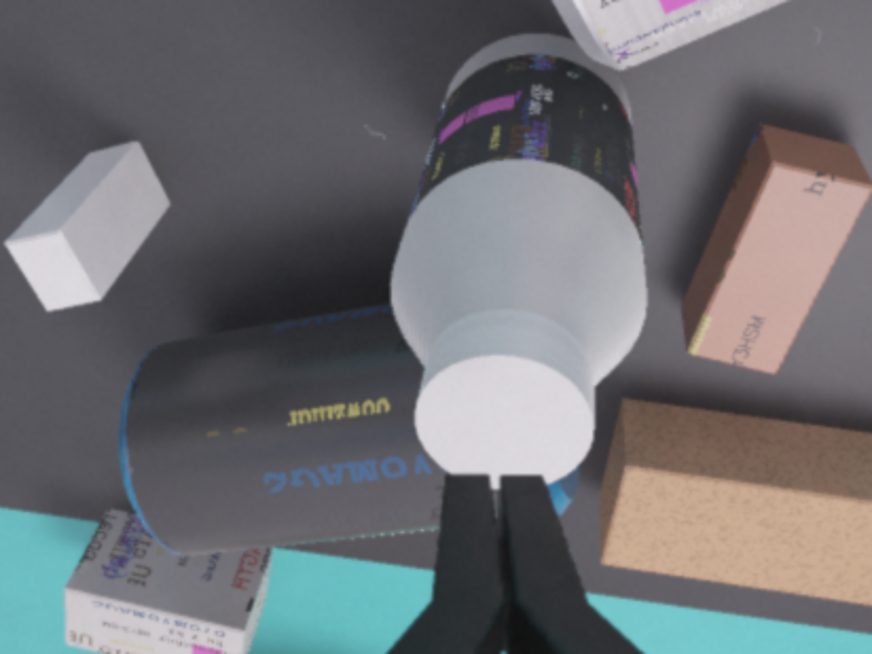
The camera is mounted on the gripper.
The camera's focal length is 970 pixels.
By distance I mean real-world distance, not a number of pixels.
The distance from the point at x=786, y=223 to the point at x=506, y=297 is 0.108 m.
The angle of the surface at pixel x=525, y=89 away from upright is 0 degrees.
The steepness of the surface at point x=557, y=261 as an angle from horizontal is 62 degrees.
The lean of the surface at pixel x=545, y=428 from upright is 90 degrees.
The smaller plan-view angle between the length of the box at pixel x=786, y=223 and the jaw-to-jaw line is 80 degrees.
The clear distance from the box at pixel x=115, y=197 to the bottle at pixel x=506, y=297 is 0.087 m.
